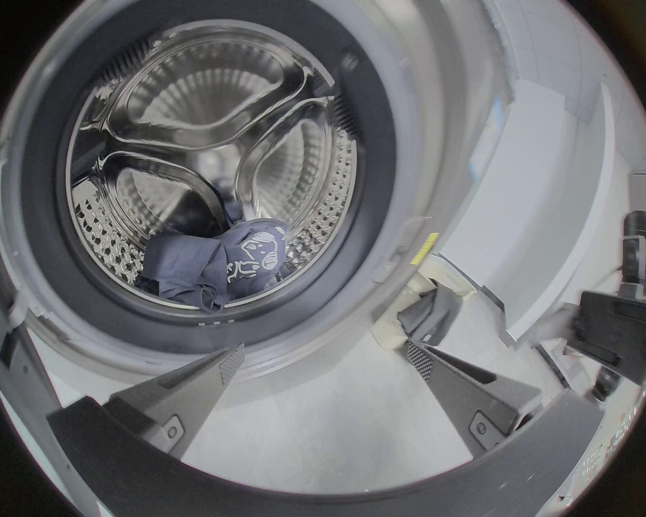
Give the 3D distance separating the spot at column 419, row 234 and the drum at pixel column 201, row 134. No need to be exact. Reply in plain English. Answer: I get 383 millimetres.
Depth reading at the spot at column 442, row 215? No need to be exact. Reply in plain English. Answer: Depth: 196 millimetres.
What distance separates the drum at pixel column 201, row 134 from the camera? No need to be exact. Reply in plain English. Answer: 229 millimetres or so.
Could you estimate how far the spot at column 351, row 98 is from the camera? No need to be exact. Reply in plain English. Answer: I'd estimate 103 millimetres.
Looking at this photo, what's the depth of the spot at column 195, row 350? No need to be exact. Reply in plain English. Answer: I'd say 156 millimetres.
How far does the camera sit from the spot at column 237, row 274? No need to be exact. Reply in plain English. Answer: Roughly 322 millimetres.
